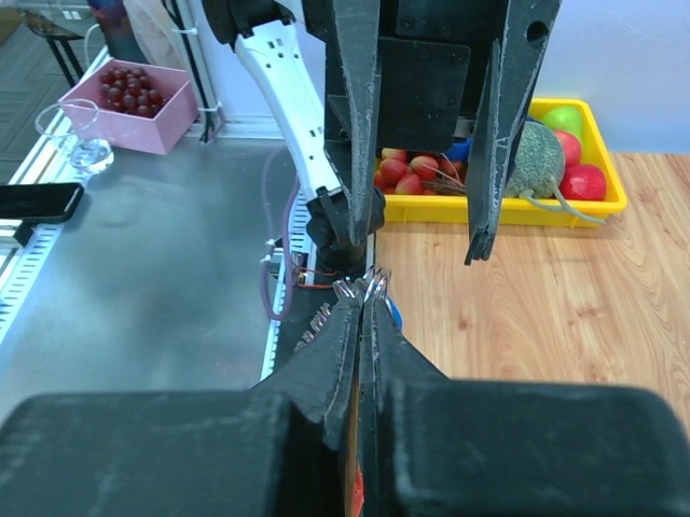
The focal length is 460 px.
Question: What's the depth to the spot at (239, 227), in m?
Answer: 0.696

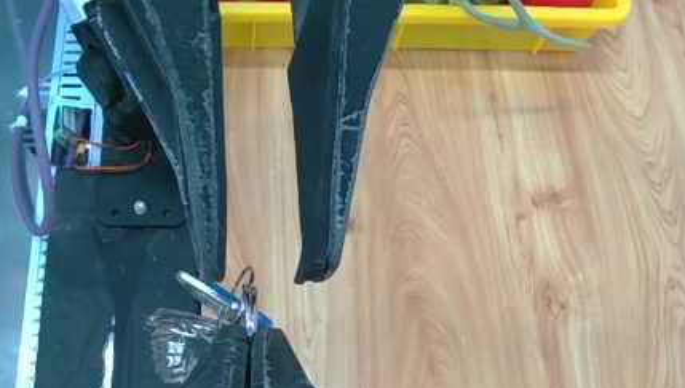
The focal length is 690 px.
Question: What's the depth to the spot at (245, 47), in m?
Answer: 0.609

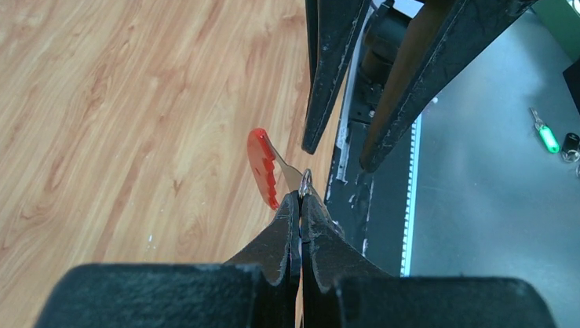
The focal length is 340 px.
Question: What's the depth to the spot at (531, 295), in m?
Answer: 0.032

